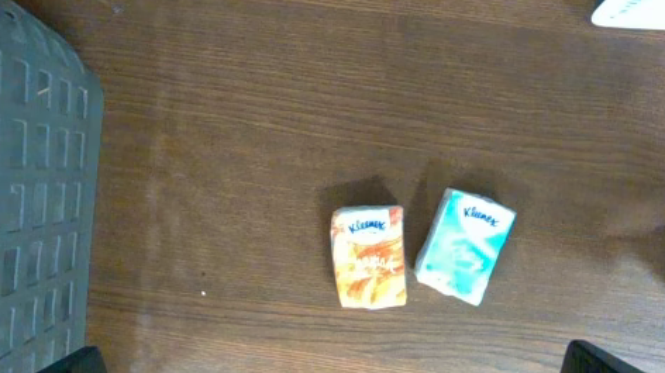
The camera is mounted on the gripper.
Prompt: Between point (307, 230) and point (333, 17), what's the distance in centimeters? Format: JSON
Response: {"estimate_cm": 17.2}

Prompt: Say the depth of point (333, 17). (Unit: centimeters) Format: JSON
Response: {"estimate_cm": 37.1}

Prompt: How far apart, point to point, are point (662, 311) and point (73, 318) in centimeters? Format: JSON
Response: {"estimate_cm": 46.6}

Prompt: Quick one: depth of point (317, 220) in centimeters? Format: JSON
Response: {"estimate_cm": 37.2}

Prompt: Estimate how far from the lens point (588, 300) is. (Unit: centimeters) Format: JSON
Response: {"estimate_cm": 36.2}

